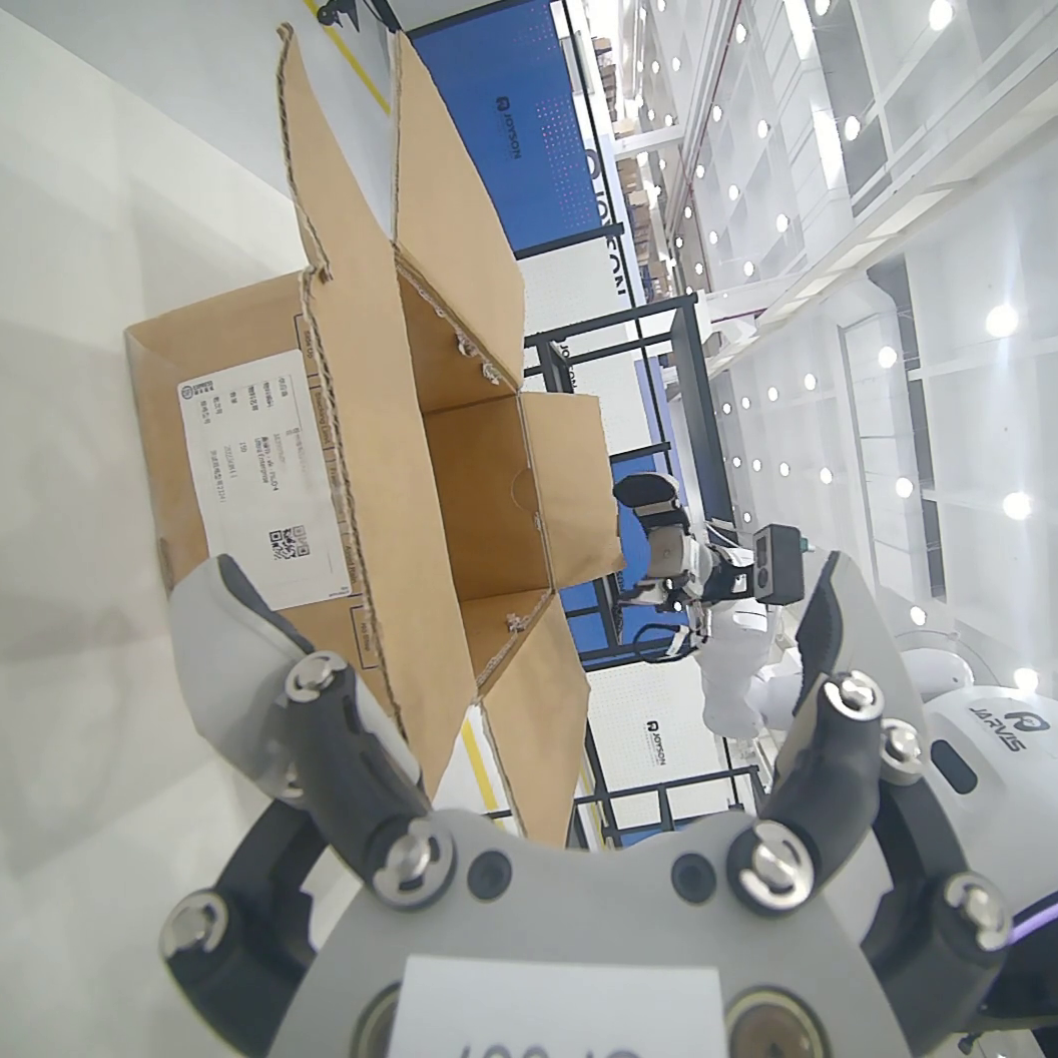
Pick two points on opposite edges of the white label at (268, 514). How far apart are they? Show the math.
True span ~ 12.8 cm
Edges: (236, 365), (288, 608)
Apparent span = sqrt((288 - 236)**2 + (608 - 365)**2) = 249 px
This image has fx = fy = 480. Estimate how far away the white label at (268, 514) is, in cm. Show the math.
Depth = focal length * true span / apparent span = 480 * 12.8 / 249 = 24.7 cm
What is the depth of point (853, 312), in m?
5.063
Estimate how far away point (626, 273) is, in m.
3.071
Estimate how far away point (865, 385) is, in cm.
517.3
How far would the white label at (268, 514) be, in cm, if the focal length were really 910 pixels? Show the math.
Depth = focal length * true span / apparent span = 910 * 12.8 / 249 = 46.8 cm
